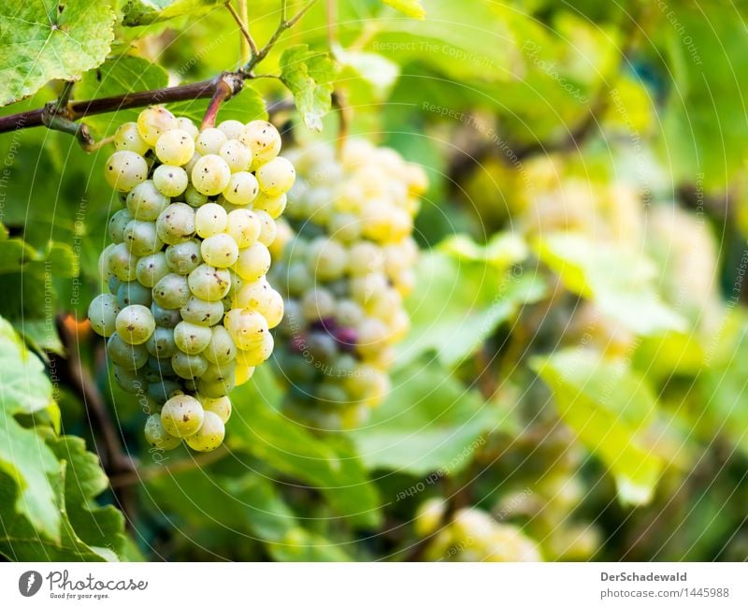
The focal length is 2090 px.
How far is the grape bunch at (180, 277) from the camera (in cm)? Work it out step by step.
Edge pixels: (212, 125), (173, 449)
Actual size ~ 12.5 cm
Size in the image = sqrt((212 - 173)**2 + (449 - 125)**2) = 326 px
Depth = focal length * actual size / size in the image = 2090 * 12.5 / 326 = 80.1 cm
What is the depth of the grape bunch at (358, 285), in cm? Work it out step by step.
Edge pixels: (360, 138), (322, 429)
Actual size ~ 14.8 cm
Size in the image = sqrt((360 - 322)**2 + (429 - 138)**2) = 293 px
Depth = focal length * actual size / size in the image = 2090 * 14.8 / 293 = 105.6 cm
